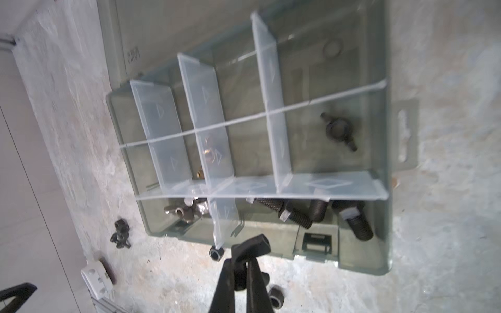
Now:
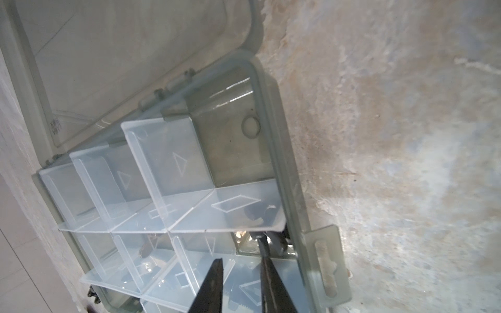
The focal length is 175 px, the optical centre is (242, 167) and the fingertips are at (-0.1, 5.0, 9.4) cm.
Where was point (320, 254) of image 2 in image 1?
[400, 122]
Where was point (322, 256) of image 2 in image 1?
[401, 124]
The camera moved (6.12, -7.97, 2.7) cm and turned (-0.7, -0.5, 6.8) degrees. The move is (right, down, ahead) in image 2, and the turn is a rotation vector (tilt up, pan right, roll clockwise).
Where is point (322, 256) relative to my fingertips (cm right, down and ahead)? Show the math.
Match in image 1: (401, 124)
Lens distortion: small
Without the rotation = (401, 124) rotated by (0.7, 0.5, -6.8) degrees = (398, 103)
Disparity in y = 103 - 256 = -153 px
Pixels from centre = 103 - 167 = -64 px
Depth = (focal length × move down - pixels from centre × move ahead) / disparity = (175 × (-7.97) - (-64) × 2.7) / (-153) = (-1394.75 - (-172.8)) / (-153) = -1221.95 / (-153) = 8.0 cm
Right of the camera ≈ 3.7 cm
Down from the camera ≈ 3.7 cm
Offset = (right, down, depth) - fingertips = (3.7, 3.7, 8.0) - (-0.1, 5.0, 9.4) = (3.8, -1.3, -1.4) cm
Would the fingertips close on that exact spot? no
